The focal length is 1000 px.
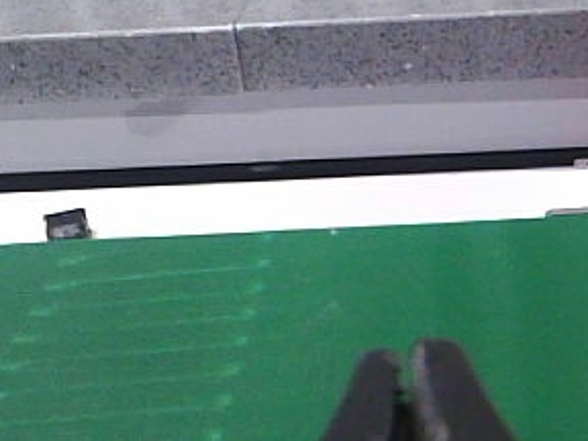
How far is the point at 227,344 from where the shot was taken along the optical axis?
32.8 cm

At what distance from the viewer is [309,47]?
0.525 m

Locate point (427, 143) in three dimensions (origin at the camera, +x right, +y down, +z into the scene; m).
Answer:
(0.077, -0.044, 0.571)

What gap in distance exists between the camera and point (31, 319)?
1.170ft

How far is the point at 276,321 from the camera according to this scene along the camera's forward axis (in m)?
0.336

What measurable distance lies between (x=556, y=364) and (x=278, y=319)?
0.303ft

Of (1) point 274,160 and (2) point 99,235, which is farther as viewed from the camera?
(1) point 274,160

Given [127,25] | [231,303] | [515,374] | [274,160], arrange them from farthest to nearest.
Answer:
[274,160] → [127,25] → [231,303] → [515,374]

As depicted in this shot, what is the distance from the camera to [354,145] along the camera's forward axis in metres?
0.578

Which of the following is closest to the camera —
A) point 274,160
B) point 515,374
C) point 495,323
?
point 515,374

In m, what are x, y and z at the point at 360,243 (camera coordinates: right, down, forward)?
(0.024, 0.009, 0.369)

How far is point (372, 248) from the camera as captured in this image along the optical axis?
14.39 inches

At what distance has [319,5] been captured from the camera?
0.545 m

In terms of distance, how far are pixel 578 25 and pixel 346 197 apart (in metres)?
0.155

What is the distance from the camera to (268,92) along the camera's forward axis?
542 mm

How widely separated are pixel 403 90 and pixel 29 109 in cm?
21.0

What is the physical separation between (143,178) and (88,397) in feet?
0.974

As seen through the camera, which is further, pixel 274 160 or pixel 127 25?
pixel 274 160

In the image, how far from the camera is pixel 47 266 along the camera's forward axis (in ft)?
1.267

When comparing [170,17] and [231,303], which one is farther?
[170,17]

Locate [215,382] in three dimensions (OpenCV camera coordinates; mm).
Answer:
(-23, 49, 313)

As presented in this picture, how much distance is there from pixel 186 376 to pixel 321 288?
0.187ft

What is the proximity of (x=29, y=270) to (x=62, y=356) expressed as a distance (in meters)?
0.059
